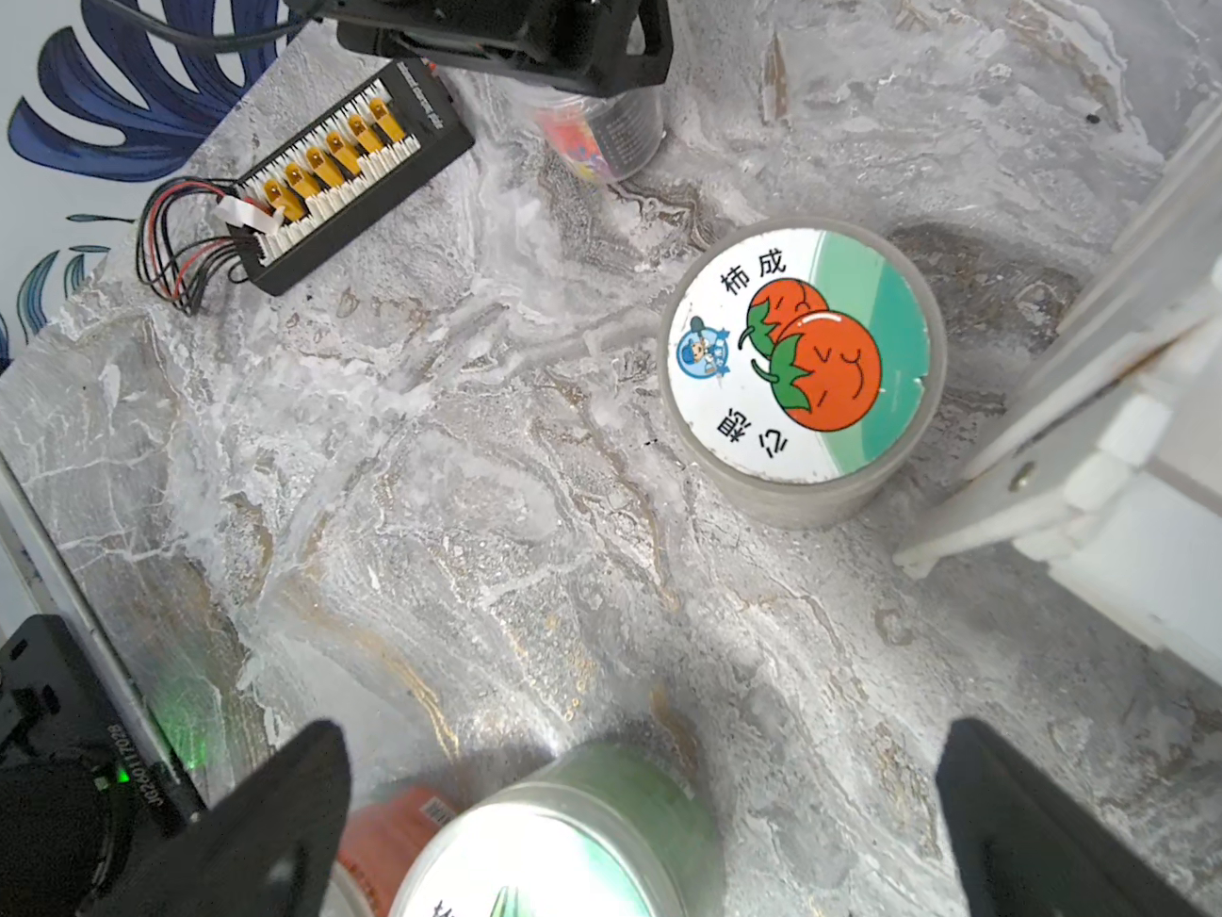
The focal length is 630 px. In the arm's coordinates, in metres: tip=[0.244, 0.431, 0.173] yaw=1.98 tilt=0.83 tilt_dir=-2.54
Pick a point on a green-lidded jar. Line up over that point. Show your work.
Green-lidded jar: at (549, 884)
Going straight down, the gripper lands at: (739, 691)
Error right in the picture: about -0.043 m
Error up in the picture: about -0.039 m
Picture right, in the arm's axes = (cos(yaw), sin(yaw)) = (cos(1.98), sin(1.98)) = (-0.398, 0.917)
Picture up, in the arm's axes = (-sin(yaw), cos(yaw)) = (-0.917, -0.398)
Move = error right * picture right + error up * picture up = -0.043 * (-0.398, 0.917) + (-0.039) * (-0.917, -0.398) = (0.053, -0.024) m
Goal = tip + move = (0.244, 0.431) + (0.053, -0.024) = (0.297, 0.407) m
Length of the move = sqrt(0.053^2 + (-0.024)^2) = 0.058 m
Lined up before the move (within 0.02 m)? 0.058 >= 0.02, so no
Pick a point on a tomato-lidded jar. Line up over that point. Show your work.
Tomato-lidded jar: at (799, 356)
Going straight down, the gripper lands at: (739, 691)
Error right in the picture: about 0.029 m
Error up in the picture: about 0.091 m
Picture right, in the arm's axes = (cos(yaw), sin(yaw)) = (cos(1.98), sin(1.98)) = (-0.398, 0.917)
Picture up, in the arm's axes = (-sin(yaw), cos(yaw)) = (-0.917, -0.398)
Move = error right * picture right + error up * picture up = 0.029 * (-0.398, 0.917) + 0.091 * (-0.917, -0.398) = (-0.095, -0.010) m
Goal = tip + move = (0.244, 0.431) + (-0.095, -0.010) = (0.149, 0.421) m
Length of the move = sqrt((-0.095)^2 + (-0.010)^2) = 0.096 m
Lined up before the move (within 0.02 m)? 0.096 >= 0.02, so no
